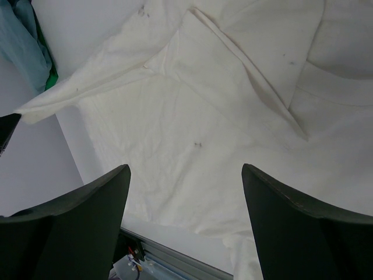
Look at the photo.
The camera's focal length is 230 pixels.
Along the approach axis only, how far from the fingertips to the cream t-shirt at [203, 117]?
13.1 centimeters
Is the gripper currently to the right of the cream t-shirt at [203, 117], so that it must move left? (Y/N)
N
